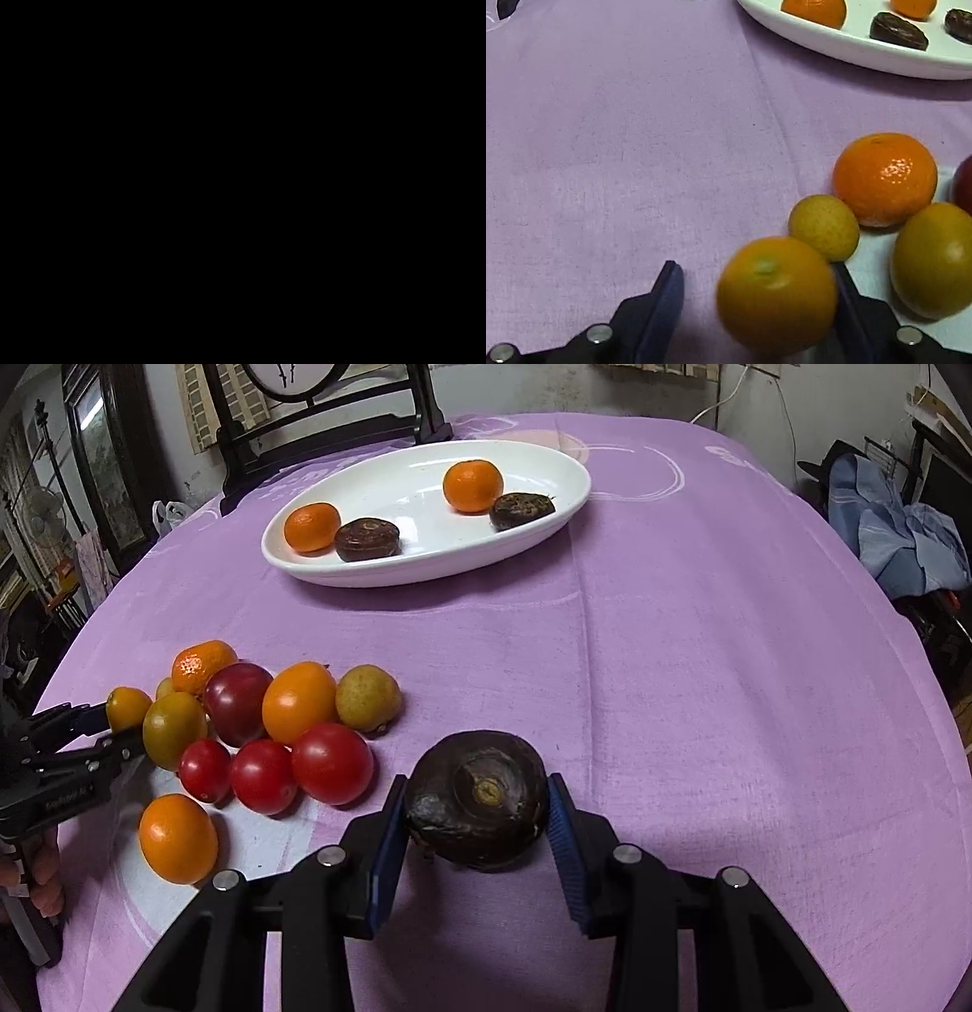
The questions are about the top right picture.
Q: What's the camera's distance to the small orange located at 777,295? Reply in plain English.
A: The z-distance from the camera to the small orange located at 777,295 is 8.8 cm.
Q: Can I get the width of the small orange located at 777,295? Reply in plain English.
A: The small orange located at 777,295 measures 3.4 cm across.
